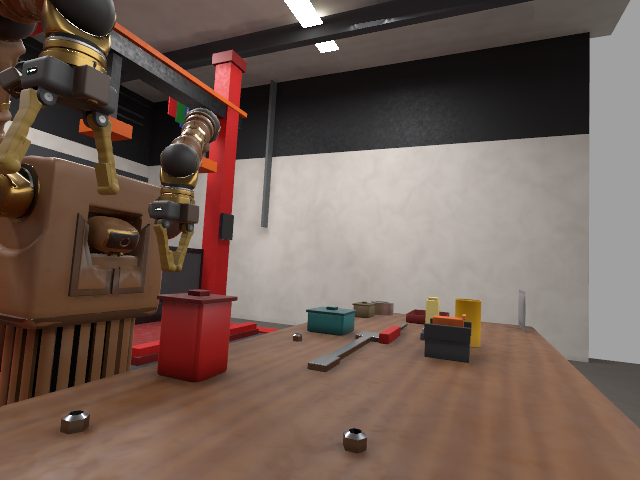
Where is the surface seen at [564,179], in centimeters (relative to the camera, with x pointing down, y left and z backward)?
(-87.4, -353.2, -539.5)

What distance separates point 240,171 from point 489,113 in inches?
183.85

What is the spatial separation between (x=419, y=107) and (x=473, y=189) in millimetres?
1679

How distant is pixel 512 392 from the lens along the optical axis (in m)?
0.659

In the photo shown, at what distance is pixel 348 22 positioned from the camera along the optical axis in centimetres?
519.2

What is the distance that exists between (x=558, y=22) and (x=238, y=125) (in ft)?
15.623

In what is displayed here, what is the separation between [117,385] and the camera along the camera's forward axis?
0.584 m

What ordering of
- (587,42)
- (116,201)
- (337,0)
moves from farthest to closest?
(587,42), (337,0), (116,201)

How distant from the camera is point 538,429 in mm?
503

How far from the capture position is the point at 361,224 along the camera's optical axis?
652.6cm

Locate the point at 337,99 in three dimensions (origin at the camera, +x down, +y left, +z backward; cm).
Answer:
(-260.1, -32.4, -691.6)

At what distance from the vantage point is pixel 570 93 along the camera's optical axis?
17.914 ft

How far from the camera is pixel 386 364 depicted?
0.806 m

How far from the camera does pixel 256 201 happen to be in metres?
7.412

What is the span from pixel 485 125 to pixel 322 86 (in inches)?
119.10

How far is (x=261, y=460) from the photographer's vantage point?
385mm

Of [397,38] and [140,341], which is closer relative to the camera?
[140,341]

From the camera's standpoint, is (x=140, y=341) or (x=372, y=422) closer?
(x=372, y=422)

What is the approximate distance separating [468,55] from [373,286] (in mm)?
4085

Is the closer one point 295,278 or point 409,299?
point 409,299

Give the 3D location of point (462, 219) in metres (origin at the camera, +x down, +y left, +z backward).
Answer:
(-0.323, -2.246, -5.887)

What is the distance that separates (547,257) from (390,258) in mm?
2279

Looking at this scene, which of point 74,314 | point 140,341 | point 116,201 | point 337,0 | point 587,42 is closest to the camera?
point 74,314
